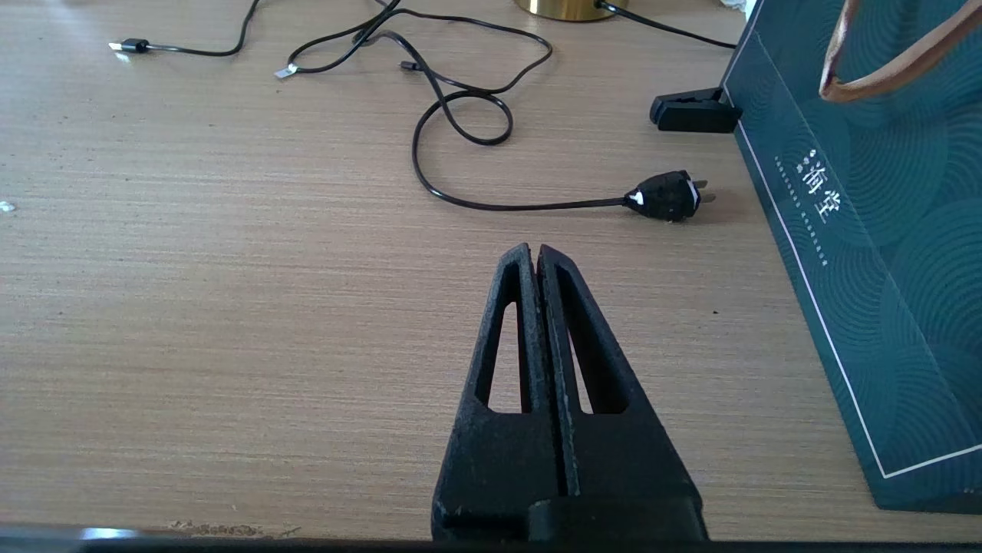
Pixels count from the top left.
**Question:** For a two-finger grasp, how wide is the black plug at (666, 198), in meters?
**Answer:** 0.034 m

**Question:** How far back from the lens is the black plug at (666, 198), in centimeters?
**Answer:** 34.1 cm

